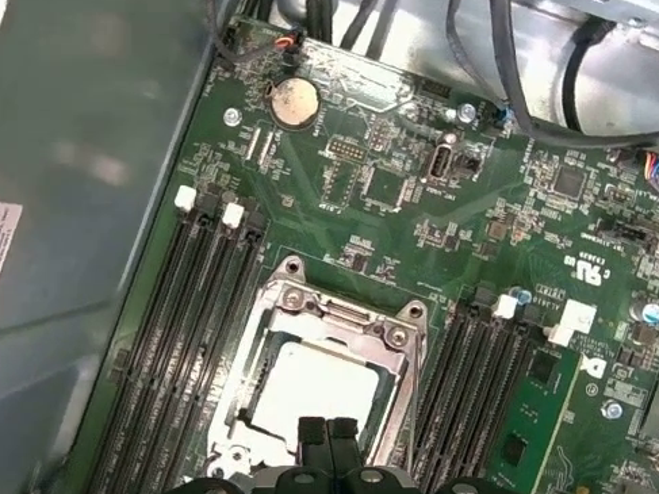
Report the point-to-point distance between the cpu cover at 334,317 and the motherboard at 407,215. Roughly 5.3 centimetres in a straight line.
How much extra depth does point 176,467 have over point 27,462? Point 176,467 is 3.0 centimetres farther back.
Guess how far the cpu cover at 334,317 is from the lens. Approximately 22.5 centimetres.
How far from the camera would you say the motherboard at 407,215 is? About 23.2 centimetres.
